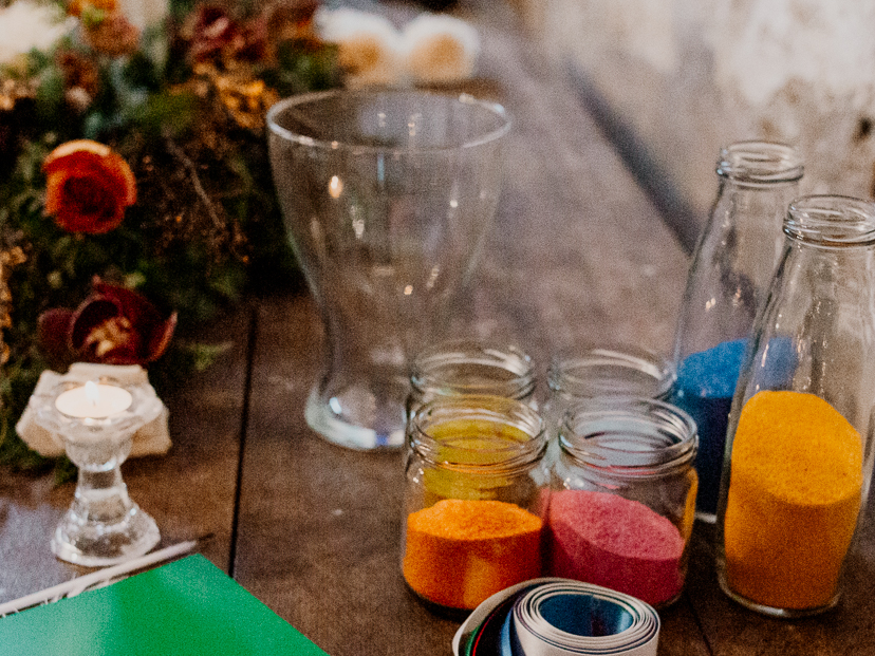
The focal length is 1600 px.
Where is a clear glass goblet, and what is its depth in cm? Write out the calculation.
Pixel: (382, 235)
Opposite edges: (357, 446), (397, 93)
Apparent size = sqrt((397 - 357)**2 + (446 - 93)**2) = 355 px
True size ~ 18.1 cm
Depth = focal length * true size / apparent size = 1600 * 18.1 / 355 = 81.6 cm
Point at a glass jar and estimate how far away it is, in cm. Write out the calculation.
Pixel: (803, 415)
Opposite edges: (771, 614), (840, 197)
Apparent size = sqrt((840 - 771)**2 + (614 - 197)**2) = 423 px
True size ~ 17.9 cm
Depth = focal length * true size / apparent size = 1600 * 17.9 / 423 = 67.7 cm
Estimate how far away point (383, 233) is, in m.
0.798
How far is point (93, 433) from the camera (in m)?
0.717
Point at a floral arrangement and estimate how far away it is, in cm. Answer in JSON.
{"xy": [18, 184], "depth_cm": 100.7}
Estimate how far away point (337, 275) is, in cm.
81.5
